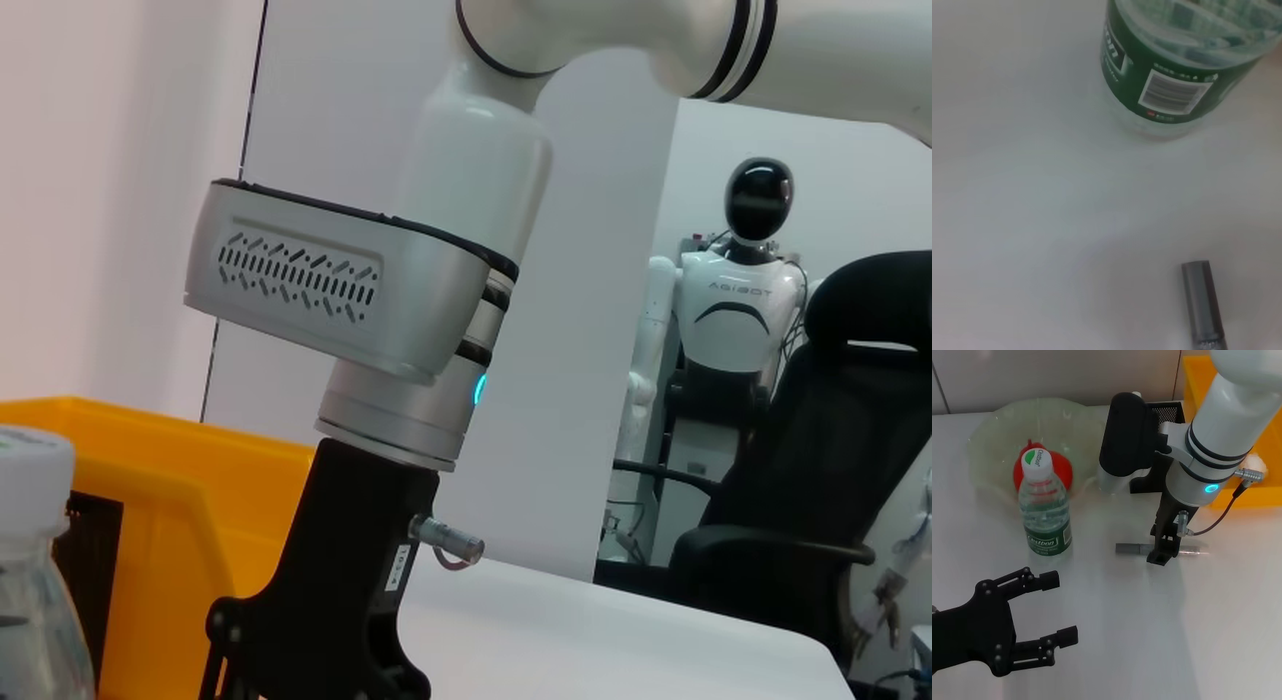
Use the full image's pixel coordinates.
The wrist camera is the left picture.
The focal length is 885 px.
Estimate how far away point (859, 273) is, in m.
1.762
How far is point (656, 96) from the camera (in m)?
0.786
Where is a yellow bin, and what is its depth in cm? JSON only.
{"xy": [146, 479], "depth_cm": 42.0}
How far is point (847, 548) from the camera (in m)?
1.408
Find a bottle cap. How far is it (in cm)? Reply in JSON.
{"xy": [30, 459], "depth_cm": 18.4}
